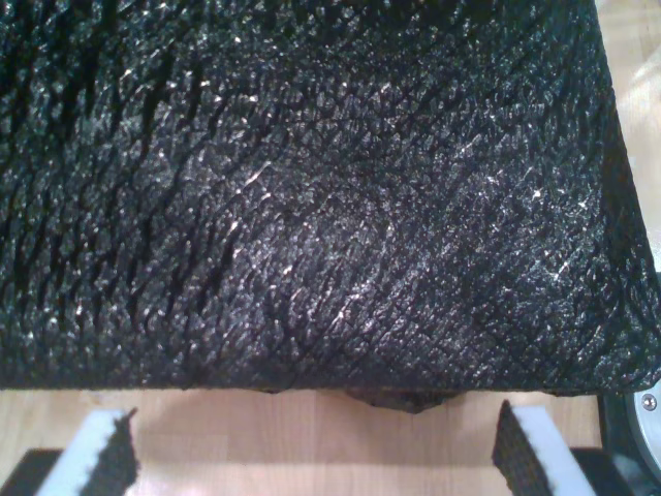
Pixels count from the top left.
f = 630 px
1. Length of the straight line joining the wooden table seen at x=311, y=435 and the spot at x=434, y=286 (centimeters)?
I'd say 11.2 centimetres.
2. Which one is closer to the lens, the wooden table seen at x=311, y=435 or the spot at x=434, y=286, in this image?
Closer: the spot at x=434, y=286
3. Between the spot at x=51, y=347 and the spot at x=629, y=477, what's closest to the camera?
Pretty sure it's the spot at x=51, y=347.
